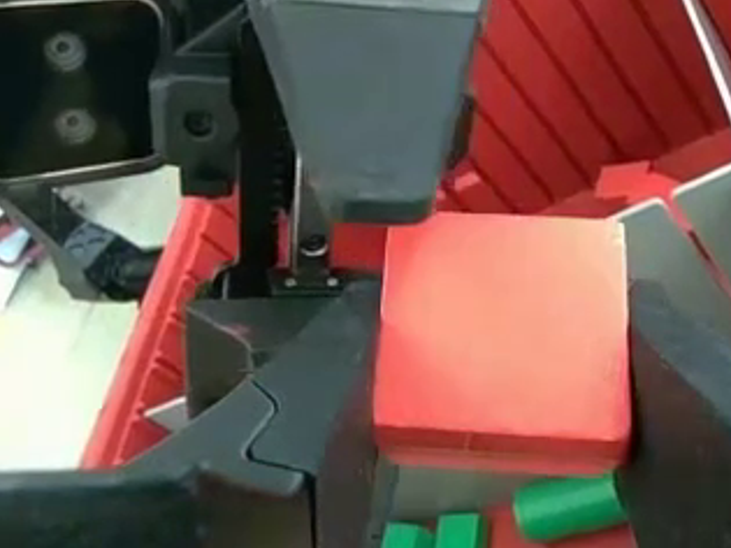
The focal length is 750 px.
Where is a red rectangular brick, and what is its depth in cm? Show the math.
Position in the image: (502, 342)
Edges: (499, 470), (510, 217)
Apparent size = √((510 − 499)² + (470 − 217)²) = 253 px
Actual size ≈ 3.3 cm
Distance from the camera = focal length × actual size / apparent size = 750 × 3.3 / 253 = 9.8 cm
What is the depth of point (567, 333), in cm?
9.6
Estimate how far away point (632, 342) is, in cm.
8.8
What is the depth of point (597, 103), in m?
0.497
